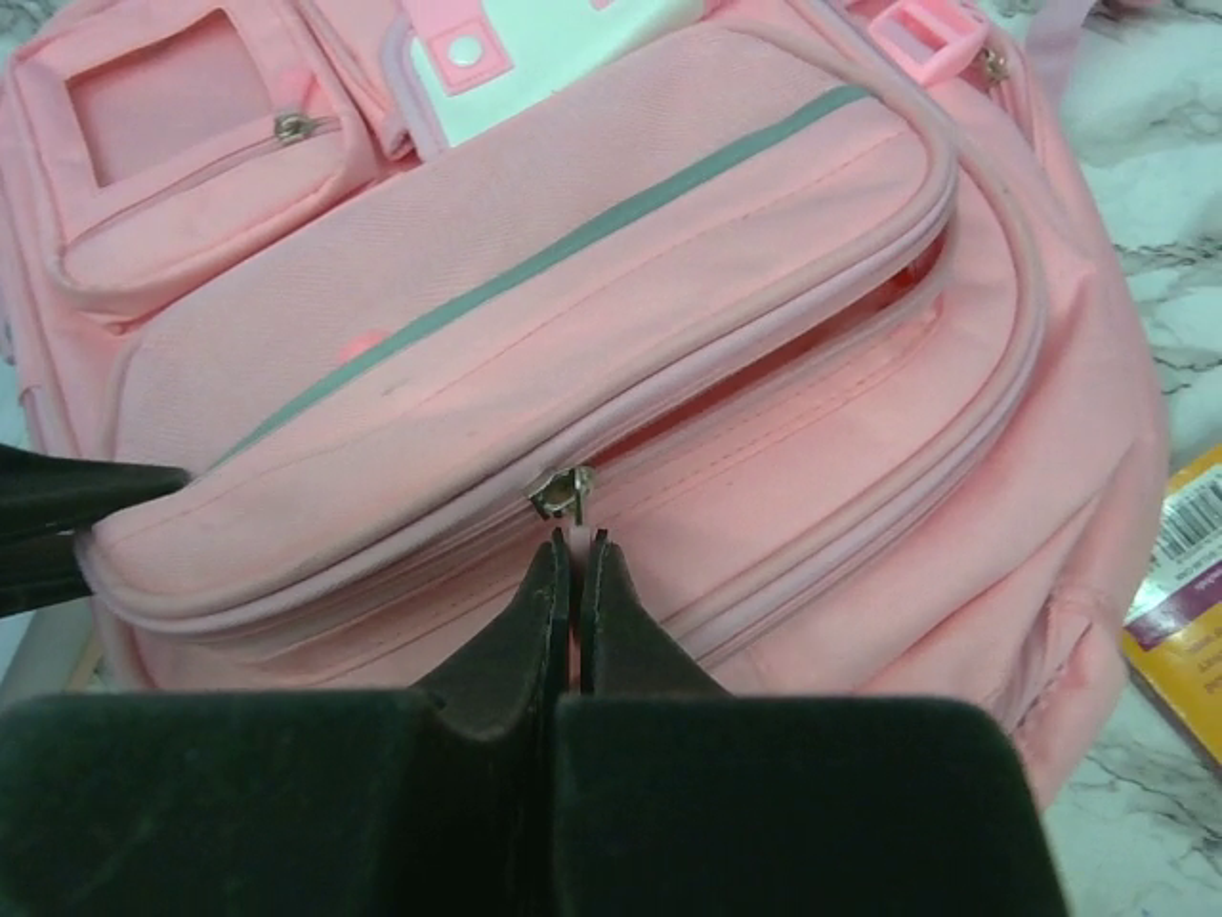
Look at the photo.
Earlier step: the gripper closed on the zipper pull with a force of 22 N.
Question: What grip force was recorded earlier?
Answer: 22 N

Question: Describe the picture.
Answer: A dark gripper holds the zipper pull of a partly open pocket on a pink bag, which lies on a white marble-patterned surface with a yellow package to the right.

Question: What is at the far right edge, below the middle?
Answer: A yellow package with a barcode

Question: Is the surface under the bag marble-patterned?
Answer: Yes, it is

Question: How far does the metal zip slider at column 558, row 490 lie from the point of view of this shot? I need it in inches. No need to be exact. Number only.
Answer: 6

